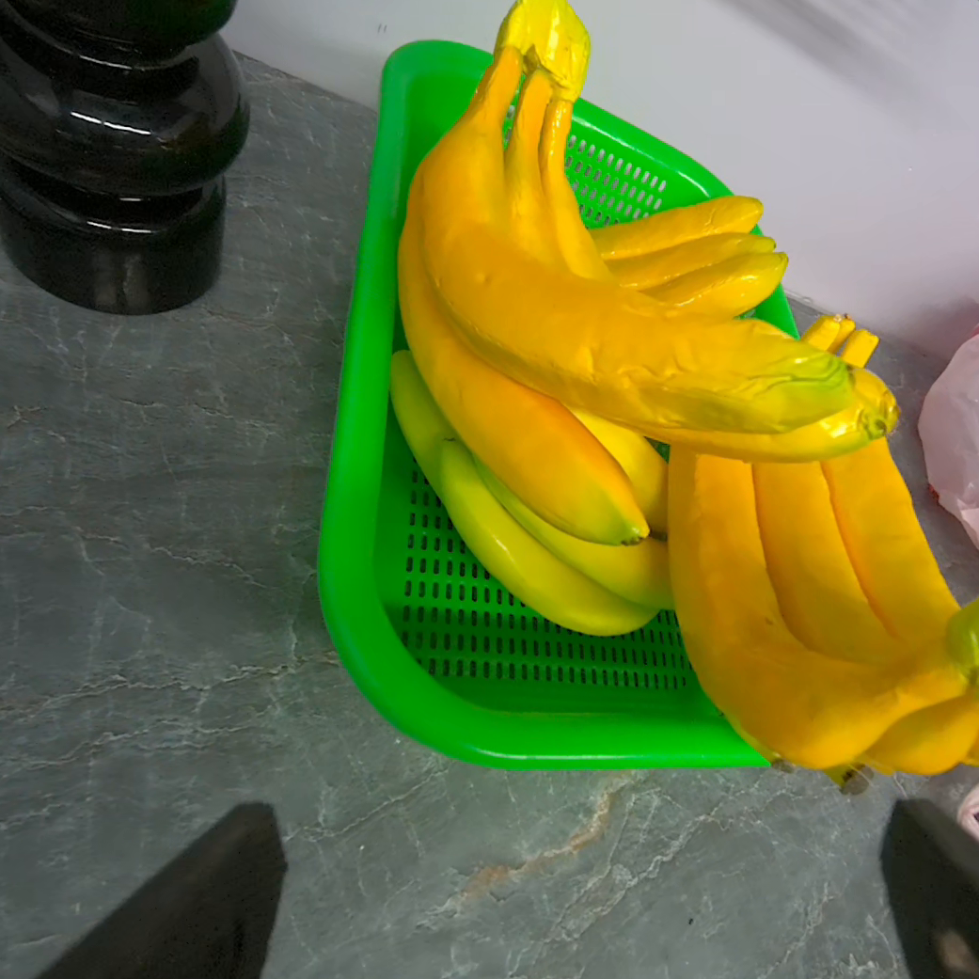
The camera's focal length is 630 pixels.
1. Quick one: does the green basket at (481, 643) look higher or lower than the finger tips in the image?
higher
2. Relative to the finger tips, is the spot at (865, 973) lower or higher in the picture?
lower
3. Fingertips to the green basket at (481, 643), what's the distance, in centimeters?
22.0cm
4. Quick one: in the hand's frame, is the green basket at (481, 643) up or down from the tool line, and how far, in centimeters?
down by 11.8cm
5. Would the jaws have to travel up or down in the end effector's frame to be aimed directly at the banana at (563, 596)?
down
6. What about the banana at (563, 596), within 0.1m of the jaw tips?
nope
